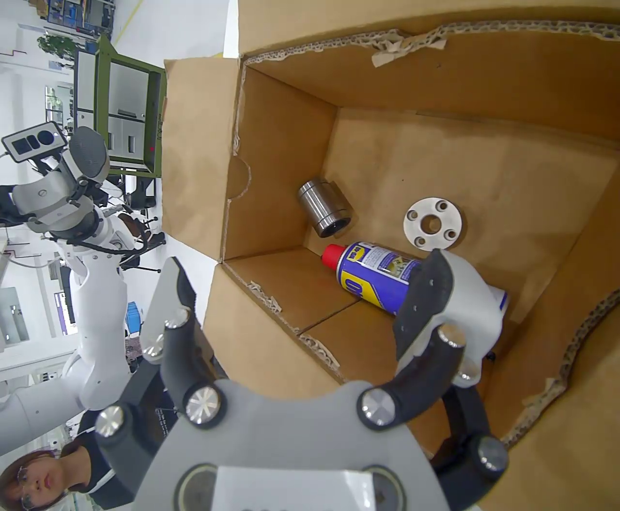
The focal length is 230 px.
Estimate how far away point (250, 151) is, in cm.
27.8
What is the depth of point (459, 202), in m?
0.230
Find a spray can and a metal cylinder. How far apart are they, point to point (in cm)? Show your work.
Spray can: at (373, 272), depth ≈ 24.9 cm
Metal cylinder: at (323, 206), depth ≈ 31.1 cm
Difference in the image plane ≈ 9.5 cm
Depth difference = 31.1 - 24.9 = 6.2 cm
Total distance = √(difference in the image plane² + depth difference²) = √(9.5² + 6.2²) = 11.3 cm
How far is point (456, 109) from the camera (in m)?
0.202
